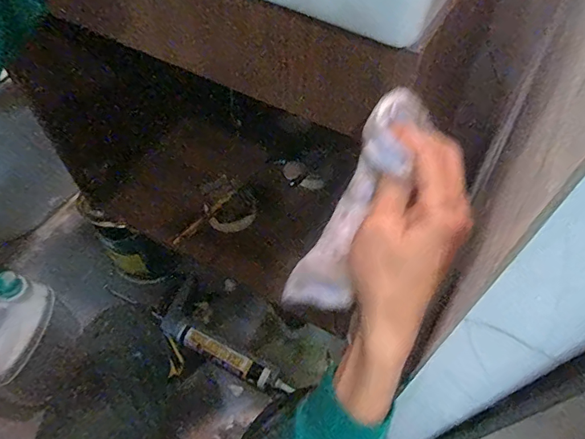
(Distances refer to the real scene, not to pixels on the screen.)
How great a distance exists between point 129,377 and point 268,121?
562 mm

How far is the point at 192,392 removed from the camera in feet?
2.91

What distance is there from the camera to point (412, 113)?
0.29 metres

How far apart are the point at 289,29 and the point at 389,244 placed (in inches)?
23.86

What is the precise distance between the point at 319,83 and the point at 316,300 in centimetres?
59.8

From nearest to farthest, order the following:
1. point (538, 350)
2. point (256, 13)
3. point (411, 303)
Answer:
point (538, 350) < point (411, 303) < point (256, 13)

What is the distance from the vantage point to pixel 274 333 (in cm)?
91.4

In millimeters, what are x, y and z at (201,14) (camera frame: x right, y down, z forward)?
(-141, -320, 717)

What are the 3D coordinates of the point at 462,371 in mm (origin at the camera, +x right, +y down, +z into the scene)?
(111, 99, 292)

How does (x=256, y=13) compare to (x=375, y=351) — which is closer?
(x=375, y=351)

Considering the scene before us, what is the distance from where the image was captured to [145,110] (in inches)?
31.53

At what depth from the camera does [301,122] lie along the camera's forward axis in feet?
2.89

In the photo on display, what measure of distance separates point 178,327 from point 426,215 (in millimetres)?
760

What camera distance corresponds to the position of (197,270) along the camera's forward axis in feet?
3.10

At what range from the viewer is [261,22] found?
2.471 ft

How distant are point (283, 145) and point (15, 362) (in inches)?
23.40

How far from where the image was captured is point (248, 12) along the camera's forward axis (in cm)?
73.5

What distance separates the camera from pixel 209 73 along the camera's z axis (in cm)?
80.1

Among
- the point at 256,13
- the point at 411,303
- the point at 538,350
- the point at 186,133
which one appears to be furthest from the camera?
the point at 186,133

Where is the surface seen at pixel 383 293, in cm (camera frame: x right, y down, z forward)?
(5.7, 4.6, 28.0)

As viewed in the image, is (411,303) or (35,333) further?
(35,333)

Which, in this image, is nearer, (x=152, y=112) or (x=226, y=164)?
(x=152, y=112)

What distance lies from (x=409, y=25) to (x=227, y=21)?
532 millimetres
